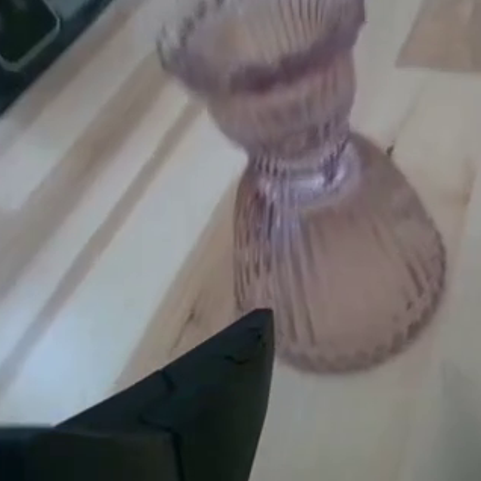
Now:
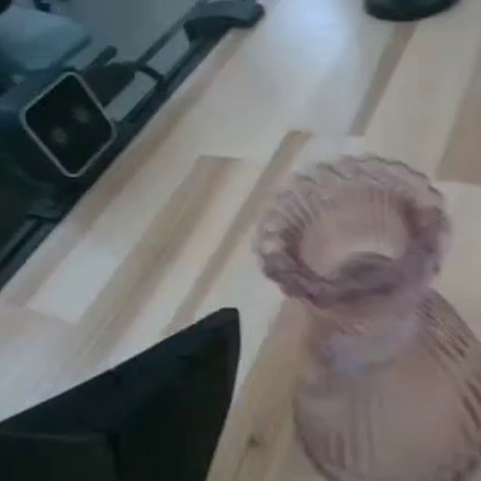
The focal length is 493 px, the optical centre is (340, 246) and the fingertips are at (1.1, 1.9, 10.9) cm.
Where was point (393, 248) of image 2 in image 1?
[307, 44]
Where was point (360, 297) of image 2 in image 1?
[265, 89]
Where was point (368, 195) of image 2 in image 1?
out of view
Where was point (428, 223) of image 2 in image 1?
[348, 16]
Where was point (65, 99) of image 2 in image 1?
out of view
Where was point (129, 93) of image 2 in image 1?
out of view
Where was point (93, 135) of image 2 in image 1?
[33, 24]
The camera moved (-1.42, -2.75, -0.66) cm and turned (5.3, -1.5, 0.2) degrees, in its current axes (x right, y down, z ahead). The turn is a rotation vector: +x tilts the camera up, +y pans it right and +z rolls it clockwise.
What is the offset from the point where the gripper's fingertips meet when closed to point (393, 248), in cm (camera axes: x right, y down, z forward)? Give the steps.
Same point in image 1: (307, 44)
Lens distortion: small
With the camera's turn undone = (307, 44) rotated by (-5.3, 1.5, -0.2) degrees = (320, 96)
Parallax in y = 96 − 248 = -152 px
Pixels from centre = 96 − 246 = -150 px
Depth = (focal length × move down − pixels from centre × move ahead) / parallax = (493 × (-2.75) − (-150) × (-0.66)) / (-152) = (-1355.75 − 99) / (-152) = -1454.75 / (-152) = 9.6 cm
Right of the camera = (x − centre x) × depth / focal length = (393 − 340) × 9.6 / 493 = 1.0 cm
Down from the camera = (y − centre y) × depth / focal length = (248 − 246) × 9.6 / 493 = 0.0 cm
From the fingertips = (right, down, depth) − fingertips = (1.0, 0.0, 9.6) − (1.1, 1.9, 10.9) = (-0.1, -1.9, -1.3) cm
Between the fingers? no
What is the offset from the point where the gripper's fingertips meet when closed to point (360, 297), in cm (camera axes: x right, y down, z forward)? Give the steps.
Same point in image 1: (265, 89)
Lens distortion: small
With the camera's turn undone = (265, 89) rotated by (-5.3, 1.5, -0.2) degrees = (279, 139)
Parallax in y = 139 − 297 = -158 px
Pixels from centre = 139 − 246 = -107 px
Depth = (focal length × move down − pixels from centre × move ahead) / parallax = (493 × (-2.75) − (-107) × (-0.66)) / (-158) = (-1355.75 − 70.62) / (-158) = -1426.37 / (-158) = 9.0 cm
Right of the camera = (x − centre x) × depth / focal length = (360 − 340) × 9.0 / 493 = 0.4 cm
Down from the camera = (y − centre y) × depth / focal length = (297 − 246) × 9.0 / 493 = 0.9 cm
From the fingertips = (right, down, depth) − fingertips = (0.4, 0.9, 9.0) − (1.1, 1.9, 10.9) = (-0.7, -1.0, -1.9) cm
Between the fingers? maybe
